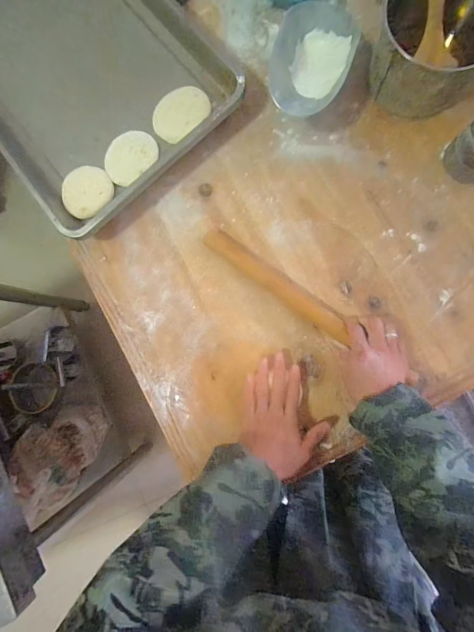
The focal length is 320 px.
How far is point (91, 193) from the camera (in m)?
0.546
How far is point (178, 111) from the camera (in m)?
0.570
